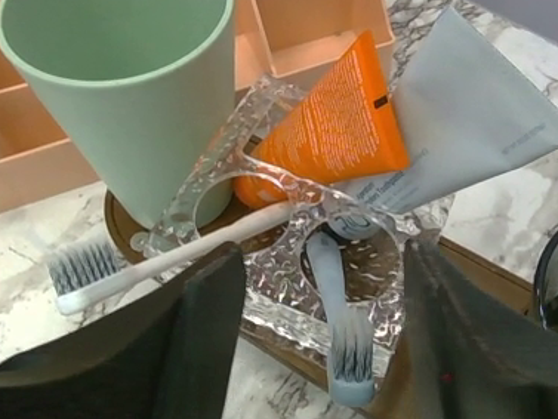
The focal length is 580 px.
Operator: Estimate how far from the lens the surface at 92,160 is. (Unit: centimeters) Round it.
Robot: About 26 cm
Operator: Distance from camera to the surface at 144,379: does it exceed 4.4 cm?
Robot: Yes
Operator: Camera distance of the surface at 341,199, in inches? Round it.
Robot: About 9 in
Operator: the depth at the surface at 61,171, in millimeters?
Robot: About 350 mm
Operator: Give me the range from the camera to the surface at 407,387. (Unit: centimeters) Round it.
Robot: About 27 cm
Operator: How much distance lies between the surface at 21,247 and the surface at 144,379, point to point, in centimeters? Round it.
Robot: About 30 cm
